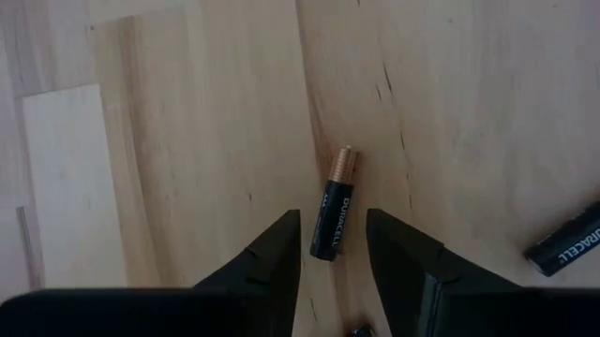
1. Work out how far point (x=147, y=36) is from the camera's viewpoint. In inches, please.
~5.1 inches
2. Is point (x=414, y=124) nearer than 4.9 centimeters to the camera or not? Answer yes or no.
no
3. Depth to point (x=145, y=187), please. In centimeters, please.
~13.4 centimeters
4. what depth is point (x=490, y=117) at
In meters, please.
~0.112 meters
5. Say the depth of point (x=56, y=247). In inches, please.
~5.6 inches
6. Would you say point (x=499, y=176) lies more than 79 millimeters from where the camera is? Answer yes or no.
yes
